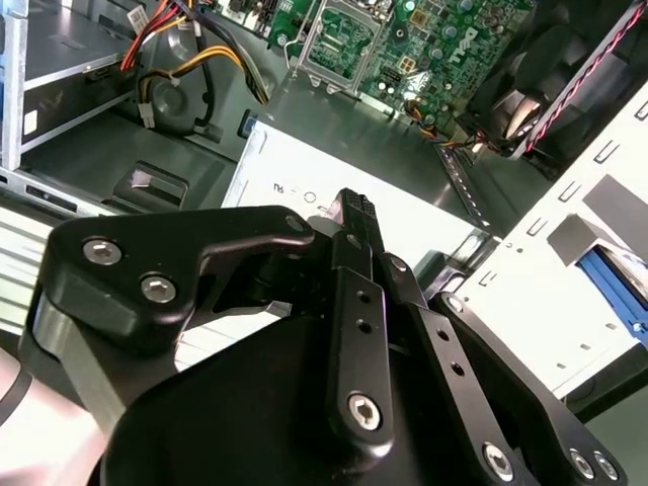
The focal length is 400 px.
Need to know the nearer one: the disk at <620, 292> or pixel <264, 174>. pixel <264, 174>
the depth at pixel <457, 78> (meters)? 0.306
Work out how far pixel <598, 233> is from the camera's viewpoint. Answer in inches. 14.1
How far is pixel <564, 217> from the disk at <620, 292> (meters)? 0.180
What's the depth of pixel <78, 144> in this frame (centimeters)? 27.8
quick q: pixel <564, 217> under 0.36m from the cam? yes
